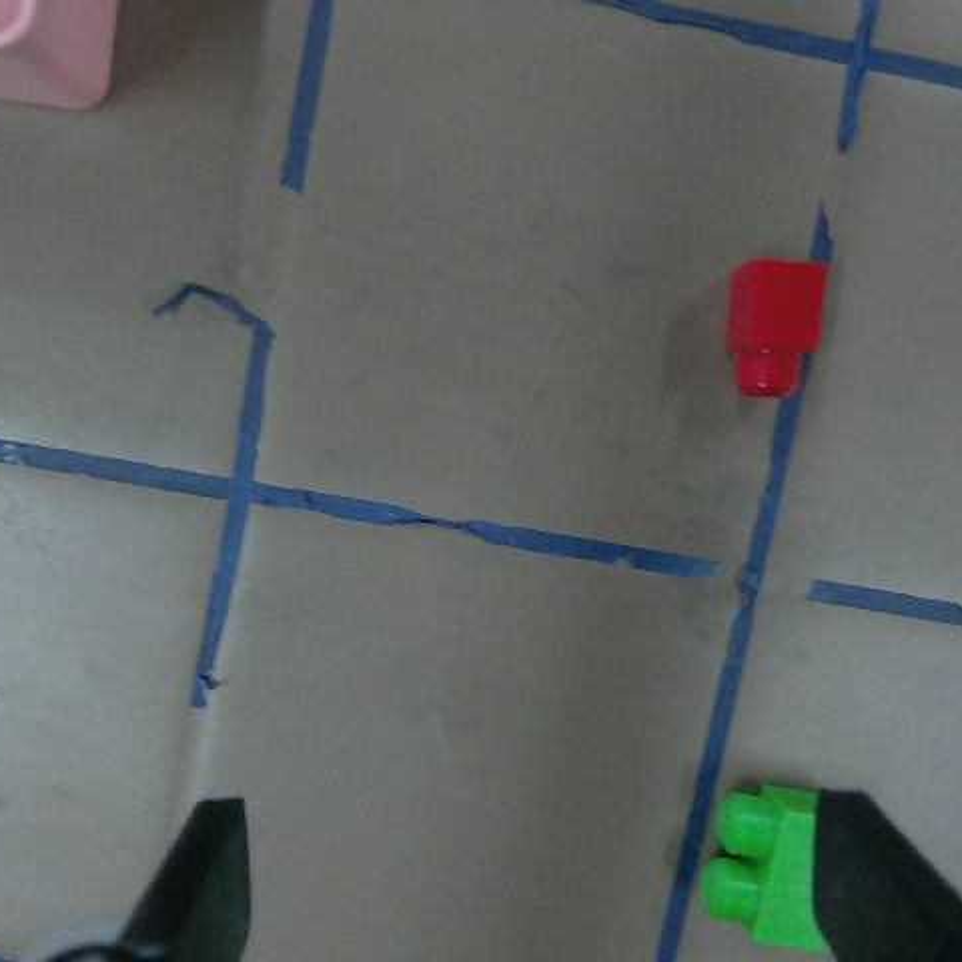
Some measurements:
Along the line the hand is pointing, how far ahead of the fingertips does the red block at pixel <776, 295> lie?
0.243m
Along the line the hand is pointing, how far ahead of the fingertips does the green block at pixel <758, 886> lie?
0.242m
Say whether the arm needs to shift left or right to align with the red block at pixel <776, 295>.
right
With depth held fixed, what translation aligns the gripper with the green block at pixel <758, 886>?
0.122m to the right / 0.152m down
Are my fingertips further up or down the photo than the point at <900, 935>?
up
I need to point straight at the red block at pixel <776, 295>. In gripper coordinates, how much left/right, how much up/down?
0.121m to the right / 0.109m up
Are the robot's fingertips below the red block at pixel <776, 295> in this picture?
yes
